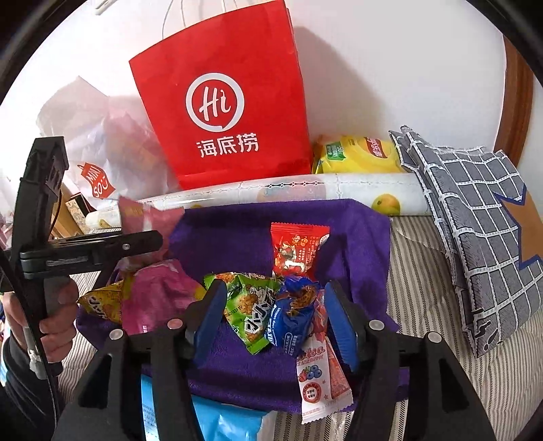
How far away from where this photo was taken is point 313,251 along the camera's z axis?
18.4 centimetres

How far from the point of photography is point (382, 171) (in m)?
0.26

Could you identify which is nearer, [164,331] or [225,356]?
[164,331]

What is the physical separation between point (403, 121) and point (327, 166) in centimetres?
19.3

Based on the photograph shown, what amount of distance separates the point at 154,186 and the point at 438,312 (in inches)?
17.70

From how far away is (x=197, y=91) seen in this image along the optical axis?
210 millimetres

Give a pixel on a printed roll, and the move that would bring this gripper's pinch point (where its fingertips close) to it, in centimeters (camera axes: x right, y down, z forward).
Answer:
[305, 193], offset (3.3, -8.0, 11.2)

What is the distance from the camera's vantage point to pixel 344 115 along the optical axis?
1.009 feet

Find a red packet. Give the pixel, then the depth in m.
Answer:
(295, 248), 0.188 m

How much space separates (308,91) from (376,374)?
0.36 meters

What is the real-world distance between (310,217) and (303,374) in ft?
0.55

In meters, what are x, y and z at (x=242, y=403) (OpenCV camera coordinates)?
(-0.023, 0.114, 0.101)

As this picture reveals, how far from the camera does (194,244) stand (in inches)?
10.14

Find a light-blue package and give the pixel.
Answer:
(224, 420)

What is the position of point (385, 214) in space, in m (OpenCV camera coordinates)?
(0.134, -0.019, 0.233)

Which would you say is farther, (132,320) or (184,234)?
(184,234)

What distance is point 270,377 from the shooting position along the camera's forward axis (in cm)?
13.8

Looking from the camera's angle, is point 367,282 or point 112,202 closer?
point 367,282

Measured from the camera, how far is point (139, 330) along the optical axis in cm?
13.4

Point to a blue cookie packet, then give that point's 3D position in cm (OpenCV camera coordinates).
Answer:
(292, 315), at (1.1, 5.8, 13.3)

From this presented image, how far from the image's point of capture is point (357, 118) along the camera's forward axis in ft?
1.01

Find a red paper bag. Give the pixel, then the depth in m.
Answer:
[221,112], 0.230 m

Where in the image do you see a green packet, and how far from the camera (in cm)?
(247, 302), 15.3 cm
